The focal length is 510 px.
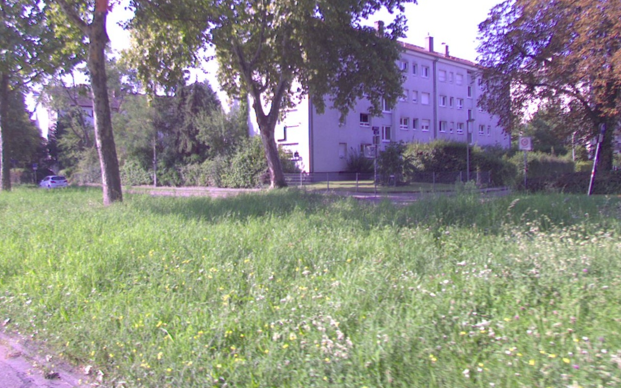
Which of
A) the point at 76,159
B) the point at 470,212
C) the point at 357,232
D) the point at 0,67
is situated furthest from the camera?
the point at 76,159

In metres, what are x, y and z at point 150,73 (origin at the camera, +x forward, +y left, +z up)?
(29.87, 9.31, 6.85)

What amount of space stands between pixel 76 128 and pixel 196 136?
2994cm

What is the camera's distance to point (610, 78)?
22803 mm

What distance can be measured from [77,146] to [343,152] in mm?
38144

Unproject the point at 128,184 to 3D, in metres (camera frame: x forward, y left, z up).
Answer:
(53.05, 18.60, 1.00)

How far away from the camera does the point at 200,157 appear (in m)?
44.9

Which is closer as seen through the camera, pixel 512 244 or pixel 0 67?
pixel 512 244

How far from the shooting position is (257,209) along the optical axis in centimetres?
1033

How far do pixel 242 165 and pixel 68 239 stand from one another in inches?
1261

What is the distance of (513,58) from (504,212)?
1769cm

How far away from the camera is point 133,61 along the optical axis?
3079cm

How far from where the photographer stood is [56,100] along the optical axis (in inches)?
2390

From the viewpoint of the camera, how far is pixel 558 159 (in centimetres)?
4700

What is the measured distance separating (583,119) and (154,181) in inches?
1460

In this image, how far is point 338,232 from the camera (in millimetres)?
7068

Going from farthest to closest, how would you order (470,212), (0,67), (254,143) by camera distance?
1. (254,143)
2. (0,67)
3. (470,212)

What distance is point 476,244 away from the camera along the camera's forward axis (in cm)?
594

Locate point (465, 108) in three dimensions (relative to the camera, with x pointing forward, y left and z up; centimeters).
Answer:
(5938, -1837, 981)

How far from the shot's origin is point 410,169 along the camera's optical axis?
114ft

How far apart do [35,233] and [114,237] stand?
1.34 meters

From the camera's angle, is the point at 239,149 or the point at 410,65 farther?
the point at 410,65

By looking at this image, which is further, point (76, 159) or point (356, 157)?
point (76, 159)
